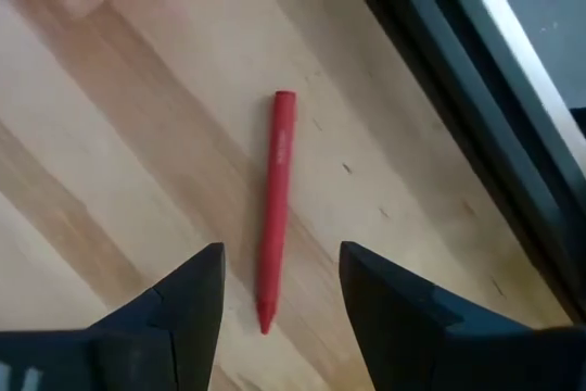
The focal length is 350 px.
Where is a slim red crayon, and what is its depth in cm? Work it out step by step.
Location: (272, 206)
Opposite edges: (264, 334), (286, 90)
Size in the image = √((286 - 264)² + (334 - 90)²) = 245 px
Real size ≈ 8.8 cm
Distance = focal length × real size / size in the image = 350 × 8.8 / 245 = 12.6 cm
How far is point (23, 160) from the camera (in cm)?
11.6
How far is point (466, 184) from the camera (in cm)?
13.3
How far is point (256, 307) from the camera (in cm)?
13.2
